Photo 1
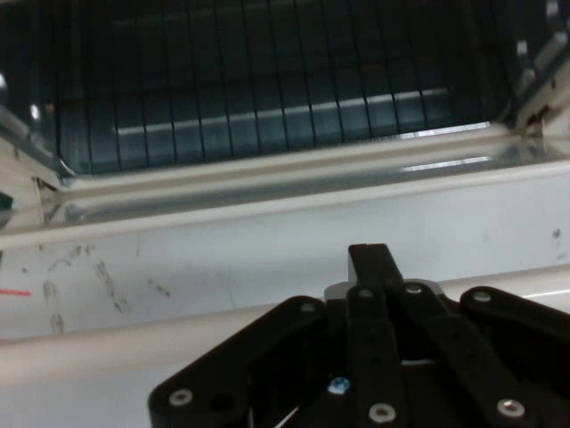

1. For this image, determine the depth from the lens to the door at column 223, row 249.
around 0.465 m
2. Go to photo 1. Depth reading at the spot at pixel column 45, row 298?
around 0.466 m
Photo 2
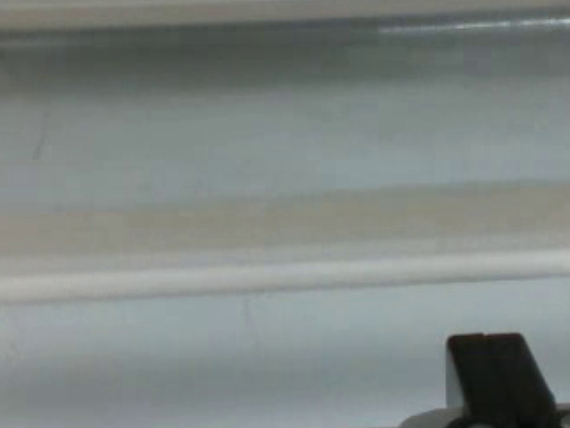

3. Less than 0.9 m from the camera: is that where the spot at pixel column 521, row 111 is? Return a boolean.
true
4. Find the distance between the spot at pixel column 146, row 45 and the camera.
around 0.452 m
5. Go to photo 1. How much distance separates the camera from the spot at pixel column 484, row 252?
around 0.450 m
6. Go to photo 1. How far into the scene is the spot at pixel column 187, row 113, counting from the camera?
around 0.472 m
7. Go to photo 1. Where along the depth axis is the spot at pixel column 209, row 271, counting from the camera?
around 0.461 m
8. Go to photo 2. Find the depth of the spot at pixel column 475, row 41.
around 0.442 m
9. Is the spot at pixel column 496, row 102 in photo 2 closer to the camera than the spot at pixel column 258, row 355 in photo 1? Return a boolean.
false
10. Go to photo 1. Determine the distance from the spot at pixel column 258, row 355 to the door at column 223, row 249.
around 0.346 m
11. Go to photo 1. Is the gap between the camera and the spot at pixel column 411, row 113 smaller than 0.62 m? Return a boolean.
true
